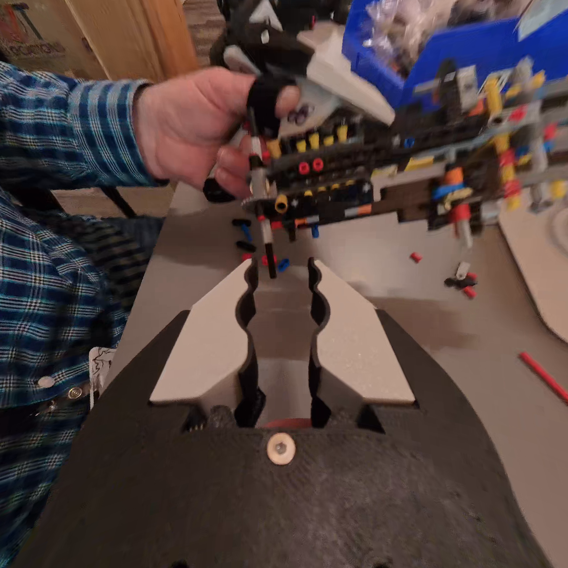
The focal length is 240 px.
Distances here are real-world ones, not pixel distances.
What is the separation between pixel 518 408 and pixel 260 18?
366 mm

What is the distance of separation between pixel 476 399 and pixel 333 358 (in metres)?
0.18

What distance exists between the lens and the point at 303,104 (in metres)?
0.17

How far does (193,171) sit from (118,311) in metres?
0.19

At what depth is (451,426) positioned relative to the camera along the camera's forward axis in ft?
0.19

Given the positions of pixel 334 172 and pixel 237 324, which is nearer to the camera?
pixel 237 324

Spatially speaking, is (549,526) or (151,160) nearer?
(549,526)

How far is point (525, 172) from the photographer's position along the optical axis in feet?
0.43

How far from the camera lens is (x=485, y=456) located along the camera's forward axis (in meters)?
0.05

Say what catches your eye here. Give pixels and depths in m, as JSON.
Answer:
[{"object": "small sub-assembly", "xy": [460, 281], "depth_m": 0.225}, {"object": "grey table", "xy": [353, 264], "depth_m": 0.247}, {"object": "long red axle", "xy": [544, 378], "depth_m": 0.184}, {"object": "assembly", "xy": [399, 159], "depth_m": 0.137}, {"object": "blue parts bin", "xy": [430, 52], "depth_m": 0.277}]

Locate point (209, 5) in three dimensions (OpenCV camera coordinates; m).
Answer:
(-0.996, -3.728, 3.190)

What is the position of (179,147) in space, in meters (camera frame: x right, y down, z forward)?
(-0.090, -0.118, 0.206)

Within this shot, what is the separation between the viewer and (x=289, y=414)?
18.4cm

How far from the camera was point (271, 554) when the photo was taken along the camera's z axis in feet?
0.12

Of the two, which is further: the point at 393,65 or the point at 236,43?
the point at 393,65

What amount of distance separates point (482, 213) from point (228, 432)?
0.545 feet

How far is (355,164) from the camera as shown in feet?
0.44

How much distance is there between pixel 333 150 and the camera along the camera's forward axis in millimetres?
134
